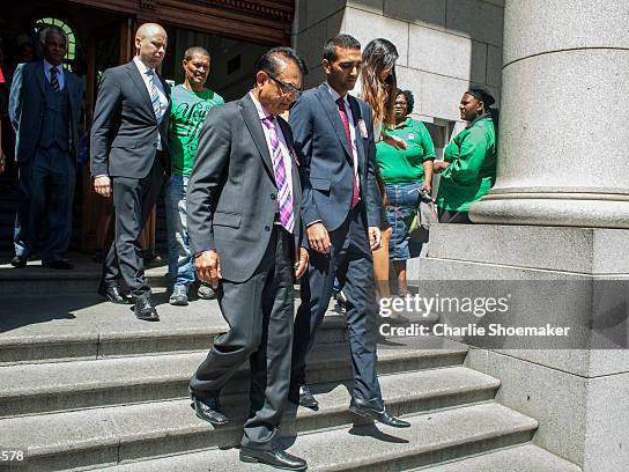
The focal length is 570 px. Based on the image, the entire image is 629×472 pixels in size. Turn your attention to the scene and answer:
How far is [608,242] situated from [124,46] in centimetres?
536

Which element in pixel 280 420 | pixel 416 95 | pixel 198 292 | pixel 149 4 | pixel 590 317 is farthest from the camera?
pixel 416 95

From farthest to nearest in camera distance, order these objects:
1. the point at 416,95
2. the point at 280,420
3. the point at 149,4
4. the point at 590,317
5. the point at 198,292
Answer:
the point at 416,95 → the point at 149,4 → the point at 198,292 → the point at 590,317 → the point at 280,420

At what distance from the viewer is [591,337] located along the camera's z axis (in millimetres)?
3928

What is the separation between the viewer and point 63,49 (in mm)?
5498

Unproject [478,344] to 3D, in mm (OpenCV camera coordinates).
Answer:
(1358, 898, 4793)

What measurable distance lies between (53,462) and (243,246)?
56.7 inches

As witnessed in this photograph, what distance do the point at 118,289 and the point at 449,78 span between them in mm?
5461

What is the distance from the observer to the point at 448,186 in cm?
566

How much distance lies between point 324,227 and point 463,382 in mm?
1934

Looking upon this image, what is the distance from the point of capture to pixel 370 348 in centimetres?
354

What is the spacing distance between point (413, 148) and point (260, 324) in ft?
9.90

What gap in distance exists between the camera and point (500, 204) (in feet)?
15.6

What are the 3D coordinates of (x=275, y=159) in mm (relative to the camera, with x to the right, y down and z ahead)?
(-219, -434, 3228)

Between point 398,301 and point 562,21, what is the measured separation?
8.72ft

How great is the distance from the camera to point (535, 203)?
448 cm

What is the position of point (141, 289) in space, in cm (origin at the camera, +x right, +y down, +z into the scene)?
(-128, 40, 422)

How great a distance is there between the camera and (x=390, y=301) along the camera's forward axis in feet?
16.6

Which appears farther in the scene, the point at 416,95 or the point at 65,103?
the point at 416,95

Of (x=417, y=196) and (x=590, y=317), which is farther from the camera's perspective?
(x=417, y=196)

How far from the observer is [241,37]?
24.0 ft

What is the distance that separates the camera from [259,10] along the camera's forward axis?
7346 millimetres

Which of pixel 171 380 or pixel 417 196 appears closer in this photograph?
pixel 171 380
